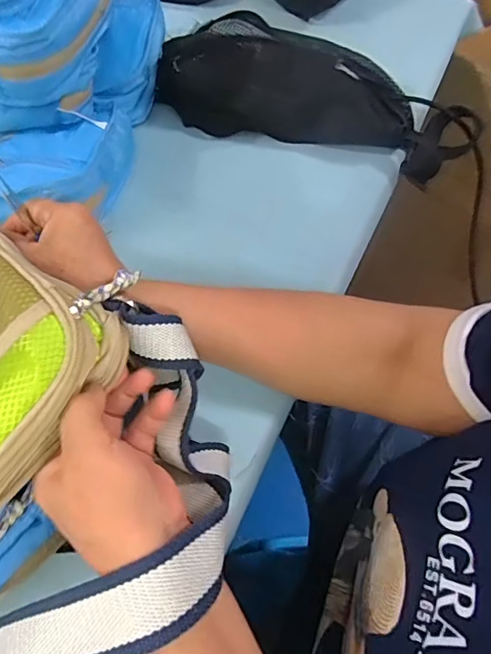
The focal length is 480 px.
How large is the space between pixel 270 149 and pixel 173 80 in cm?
13.0

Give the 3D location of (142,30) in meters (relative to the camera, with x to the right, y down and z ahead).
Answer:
(-0.118, -0.336, 0.496)

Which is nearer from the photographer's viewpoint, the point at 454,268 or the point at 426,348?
the point at 426,348

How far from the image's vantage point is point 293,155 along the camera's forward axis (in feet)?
1.671

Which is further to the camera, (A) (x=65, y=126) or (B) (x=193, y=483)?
(A) (x=65, y=126)

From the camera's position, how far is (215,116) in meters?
0.510

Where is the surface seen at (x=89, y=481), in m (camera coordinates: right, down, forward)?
(-0.074, 0.071, 0.219)

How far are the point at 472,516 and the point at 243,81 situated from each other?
42.7 centimetres

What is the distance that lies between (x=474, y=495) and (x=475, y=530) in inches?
0.60

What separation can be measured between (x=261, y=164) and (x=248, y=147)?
0.027 m

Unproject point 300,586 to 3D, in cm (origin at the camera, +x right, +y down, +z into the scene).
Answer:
(3.9, 21.7, 45.0)

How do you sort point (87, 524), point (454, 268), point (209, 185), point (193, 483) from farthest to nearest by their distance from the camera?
point (454, 268) > point (209, 185) > point (193, 483) > point (87, 524)

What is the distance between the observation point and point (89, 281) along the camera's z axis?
11.37 inches

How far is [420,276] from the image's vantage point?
2.967 ft

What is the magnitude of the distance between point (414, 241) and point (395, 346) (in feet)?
1.980

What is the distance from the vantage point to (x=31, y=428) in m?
0.231

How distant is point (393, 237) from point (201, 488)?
27.26 inches

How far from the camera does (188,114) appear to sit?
51.3 centimetres

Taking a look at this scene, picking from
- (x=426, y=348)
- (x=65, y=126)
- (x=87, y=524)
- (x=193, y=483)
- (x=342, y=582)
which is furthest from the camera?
(x=65, y=126)

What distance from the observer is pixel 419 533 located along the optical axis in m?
0.275

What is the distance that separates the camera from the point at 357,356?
329 mm

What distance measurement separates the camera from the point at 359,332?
0.327m

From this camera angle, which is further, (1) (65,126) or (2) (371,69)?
(2) (371,69)
